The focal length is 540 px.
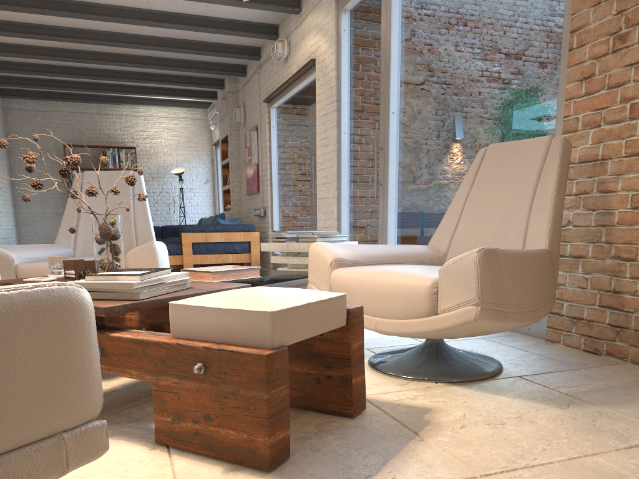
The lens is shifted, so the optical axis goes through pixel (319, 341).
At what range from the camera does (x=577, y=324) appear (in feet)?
8.72

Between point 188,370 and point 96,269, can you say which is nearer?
point 188,370

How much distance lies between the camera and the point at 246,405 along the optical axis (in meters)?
1.36

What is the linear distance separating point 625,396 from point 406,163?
284 cm

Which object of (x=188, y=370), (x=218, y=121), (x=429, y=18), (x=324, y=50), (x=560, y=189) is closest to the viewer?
(x=188, y=370)

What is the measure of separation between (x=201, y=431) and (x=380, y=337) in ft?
5.66

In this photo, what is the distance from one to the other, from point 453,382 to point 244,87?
789 centimetres

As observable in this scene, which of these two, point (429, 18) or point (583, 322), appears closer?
point (583, 322)

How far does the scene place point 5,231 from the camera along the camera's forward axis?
954 centimetres

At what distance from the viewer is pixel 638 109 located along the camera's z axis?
2.26 meters

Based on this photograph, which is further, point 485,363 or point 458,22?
point 458,22

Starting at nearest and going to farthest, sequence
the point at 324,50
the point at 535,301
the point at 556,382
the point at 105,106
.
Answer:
the point at 535,301, the point at 556,382, the point at 324,50, the point at 105,106

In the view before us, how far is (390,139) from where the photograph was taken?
437 cm

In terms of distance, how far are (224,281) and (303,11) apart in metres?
4.56

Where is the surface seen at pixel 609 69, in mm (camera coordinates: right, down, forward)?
(1267, -1186, 2377)

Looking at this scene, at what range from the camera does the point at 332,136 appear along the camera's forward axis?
537 centimetres

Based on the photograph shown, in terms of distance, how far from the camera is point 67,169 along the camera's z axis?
2084 mm

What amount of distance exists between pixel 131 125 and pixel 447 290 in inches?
432

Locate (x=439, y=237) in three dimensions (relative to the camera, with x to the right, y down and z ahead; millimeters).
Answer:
(593, -514, 2700)

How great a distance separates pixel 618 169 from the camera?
238 cm

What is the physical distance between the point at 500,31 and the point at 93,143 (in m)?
9.76

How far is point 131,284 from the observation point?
5.49 ft

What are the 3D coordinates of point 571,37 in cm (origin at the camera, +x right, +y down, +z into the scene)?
(118, -143, 256)
